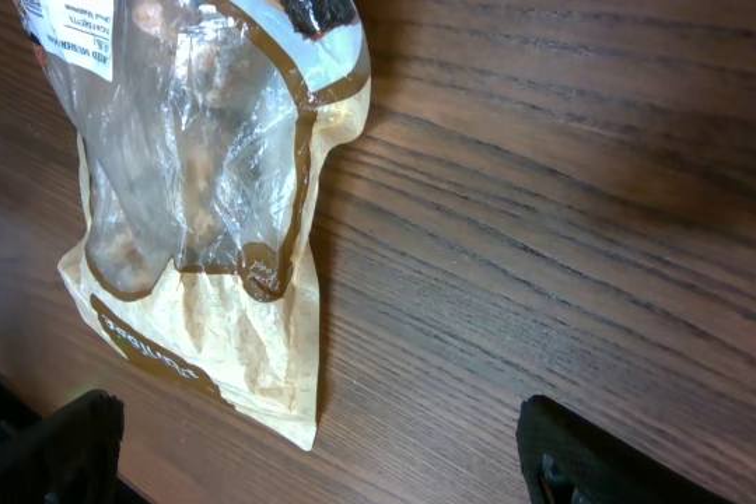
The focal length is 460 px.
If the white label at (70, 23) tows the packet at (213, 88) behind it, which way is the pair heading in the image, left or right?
Left.
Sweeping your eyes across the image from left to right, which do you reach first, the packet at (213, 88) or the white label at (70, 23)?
The white label.
